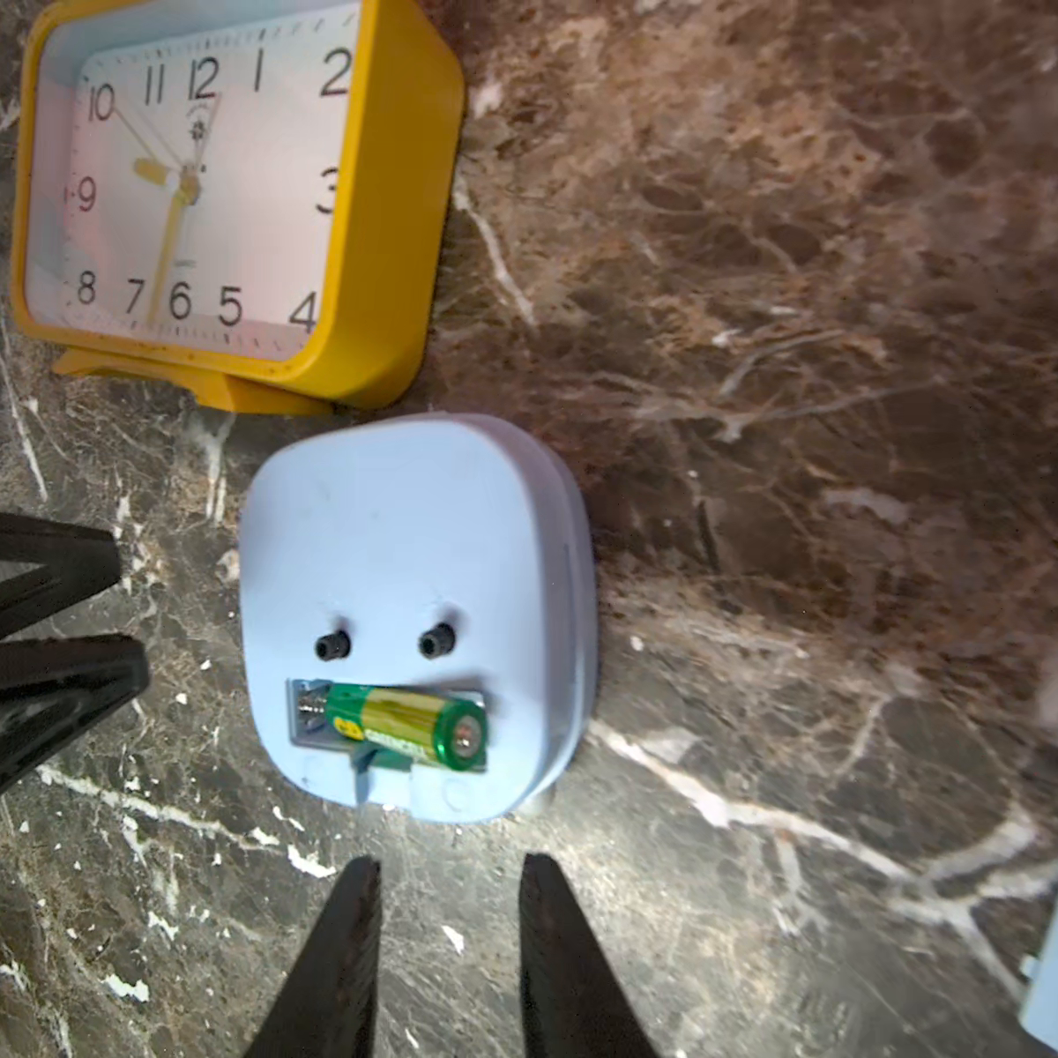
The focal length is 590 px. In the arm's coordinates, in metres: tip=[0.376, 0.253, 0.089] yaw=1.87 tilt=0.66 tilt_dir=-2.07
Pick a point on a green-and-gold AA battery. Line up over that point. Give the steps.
Green-and-gold AA battery: pixel (419, 725)
Going straight down, the gripper lands at: (527, 797)
Gap right in the image ≈ -0.021 m
Gap up in the image ≈ 0.014 m
Image right, in the arm's axes = (cos(yaw), sin(yaw)) = (cos(1.87), sin(1.87)) = (-0.295, 0.956)
Image up, in the arm's axes = (-sin(yaw), cos(yaw)) = (-0.956, -0.295)
Move = gap right × image right + gap up × image up = -0.021 × (-0.295, 0.956) + 0.014 × (-0.956, -0.295) = (-0.007, -0.024) m
Goal = tip + move = (0.376, 0.253) + (-0.007, -0.024) = (0.369, 0.229) m
Length of the move = √((-0.007)² + (-0.024)²) = 0.025 m
Lined up to begin with (within 0.02 m)? 0.025 ≥ 0.02, so no
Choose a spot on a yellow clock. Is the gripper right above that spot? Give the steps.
Yellow clock: pixel (236, 156)
Going straight down, the gripper lands at: (527, 797)
Gap right in the image ≈ -0.091 m
Gap up in the image ≈ 0.154 m
Image right, in the arm's axes = (cos(yaw), sin(yaw)) = (cos(1.87), sin(1.87)) = (-0.295, 0.956)
Image up, in the arm's axes = (-sin(yaw), cos(yaw)) = (-0.956, -0.295)
Move = gap right × image right + gap up × image up = -0.091 × (-0.295, 0.956) + 0.154 × (-0.956, -0.295) = (-0.120, -0.132) m
Goal = tip + move = (0.376, 0.253) + (-0.120, -0.132) = (0.256, 0.121) m
Length of the move = √((-0.120)² + (-0.132)²) = 0.178 m
Lined up (within 0.02 m)? 0.178 ≥ 0.02, so no
